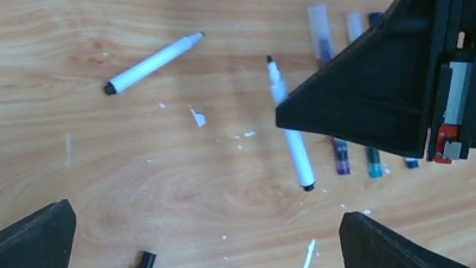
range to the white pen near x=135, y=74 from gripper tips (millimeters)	182
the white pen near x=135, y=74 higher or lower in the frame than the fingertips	higher
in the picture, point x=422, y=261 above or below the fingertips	below
